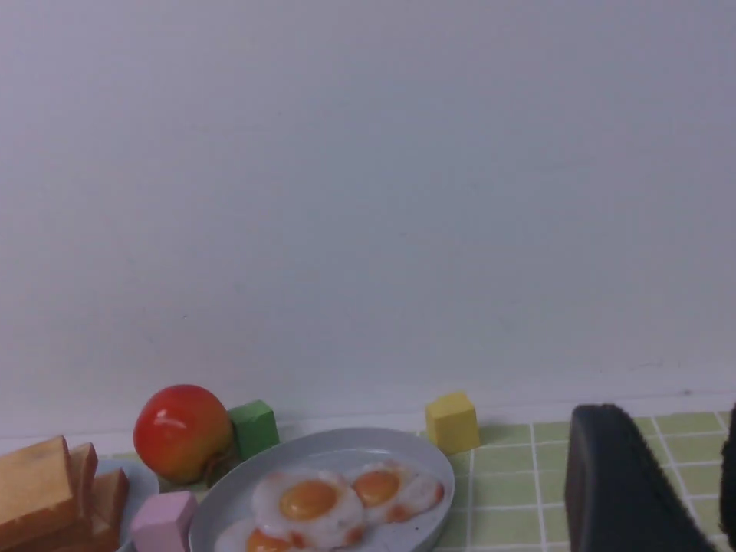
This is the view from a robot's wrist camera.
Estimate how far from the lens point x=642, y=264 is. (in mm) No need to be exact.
Approximately 544 millimetres.

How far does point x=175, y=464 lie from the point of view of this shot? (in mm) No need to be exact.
Approximately 549 millimetres.

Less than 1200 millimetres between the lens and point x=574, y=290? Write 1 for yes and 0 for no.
1

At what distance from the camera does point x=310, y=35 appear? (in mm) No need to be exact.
Approximately 529 millimetres.

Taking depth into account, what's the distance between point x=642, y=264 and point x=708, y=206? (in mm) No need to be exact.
Approximately 64 millimetres.

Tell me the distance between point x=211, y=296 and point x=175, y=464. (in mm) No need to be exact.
Approximately 151 millimetres.

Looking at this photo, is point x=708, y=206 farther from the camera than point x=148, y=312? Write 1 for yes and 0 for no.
0

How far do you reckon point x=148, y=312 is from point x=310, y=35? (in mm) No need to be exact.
Approximately 289 millimetres.

